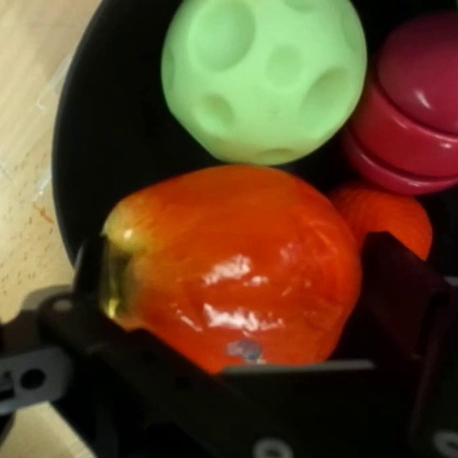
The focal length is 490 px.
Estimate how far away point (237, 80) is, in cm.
13.8
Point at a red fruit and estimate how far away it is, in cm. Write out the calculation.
Location: (229, 236)
Opposite edges: (116, 277), (359, 257)
Size in the image = sqrt((359 - 116)**2 + (277 - 257)**2) = 244 px
Real size ~ 7.1 cm
Depth = focal length * real size / size in the image = 490 * 7.1 / 244 = 14.3 cm
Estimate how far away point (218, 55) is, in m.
0.139
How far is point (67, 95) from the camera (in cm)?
13.9
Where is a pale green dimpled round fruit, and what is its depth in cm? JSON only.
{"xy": [265, 57], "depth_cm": 13.5}
